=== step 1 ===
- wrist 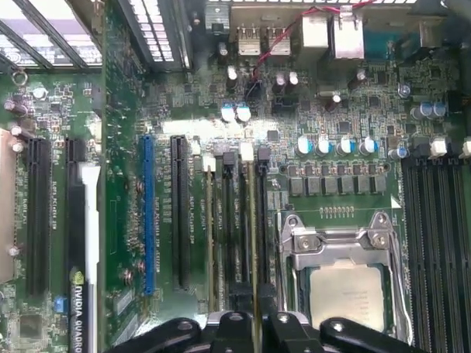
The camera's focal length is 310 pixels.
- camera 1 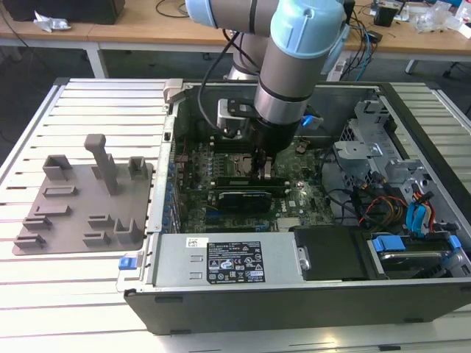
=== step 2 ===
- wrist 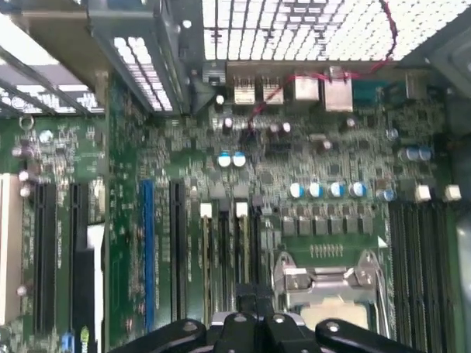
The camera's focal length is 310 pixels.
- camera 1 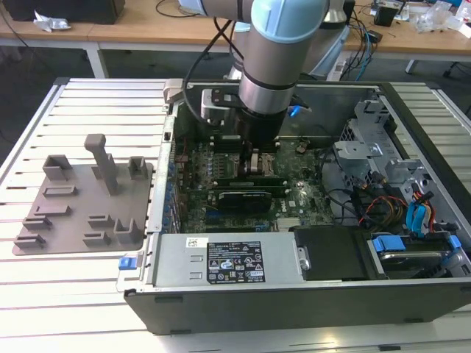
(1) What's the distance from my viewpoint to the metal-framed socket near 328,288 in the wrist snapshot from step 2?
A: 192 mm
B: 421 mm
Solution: A: 192 mm
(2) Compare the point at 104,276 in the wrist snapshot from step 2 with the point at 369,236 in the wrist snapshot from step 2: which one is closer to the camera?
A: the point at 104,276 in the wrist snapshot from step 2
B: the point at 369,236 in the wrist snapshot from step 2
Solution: A: the point at 104,276 in the wrist snapshot from step 2
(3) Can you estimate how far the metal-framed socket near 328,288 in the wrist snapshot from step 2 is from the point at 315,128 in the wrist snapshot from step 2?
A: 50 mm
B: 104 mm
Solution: B: 104 mm
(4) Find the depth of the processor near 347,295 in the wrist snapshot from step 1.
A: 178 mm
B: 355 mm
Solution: A: 178 mm
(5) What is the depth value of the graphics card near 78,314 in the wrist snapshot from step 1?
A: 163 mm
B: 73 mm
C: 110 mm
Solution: C: 110 mm
